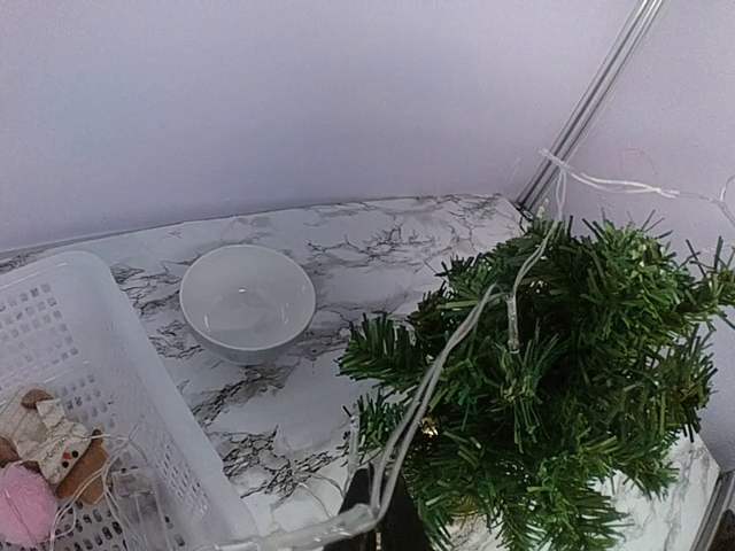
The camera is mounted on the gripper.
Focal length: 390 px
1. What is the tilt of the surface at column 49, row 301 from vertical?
15 degrees
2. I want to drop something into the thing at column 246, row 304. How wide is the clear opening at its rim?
4.4 inches
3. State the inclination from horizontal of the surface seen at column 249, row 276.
52 degrees
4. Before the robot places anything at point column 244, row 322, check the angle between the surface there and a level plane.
14 degrees
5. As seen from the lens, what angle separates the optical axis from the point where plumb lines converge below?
47 degrees
